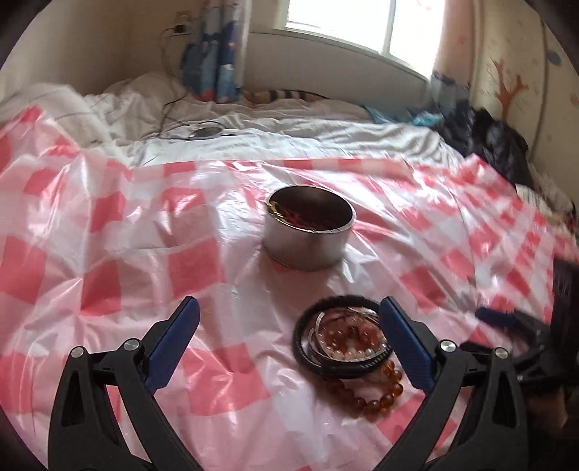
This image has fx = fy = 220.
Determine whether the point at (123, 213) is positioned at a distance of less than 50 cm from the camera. Yes
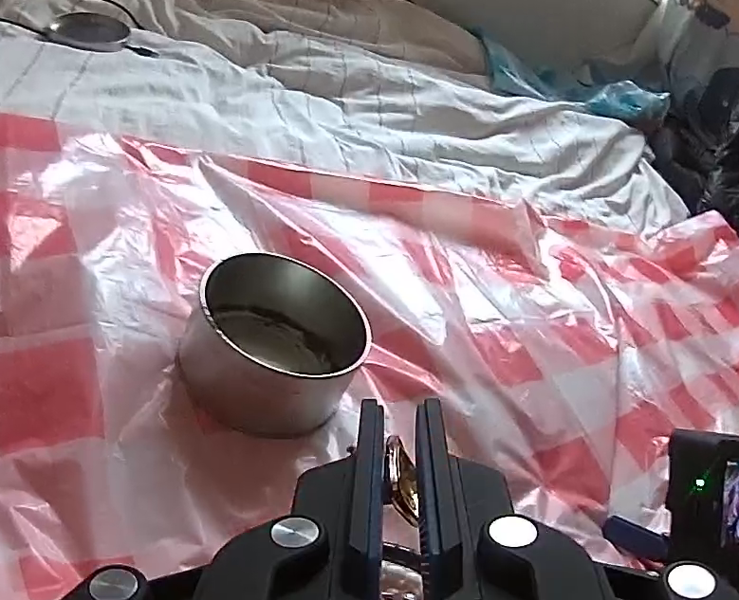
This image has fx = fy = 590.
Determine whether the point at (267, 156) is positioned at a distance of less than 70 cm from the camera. Yes
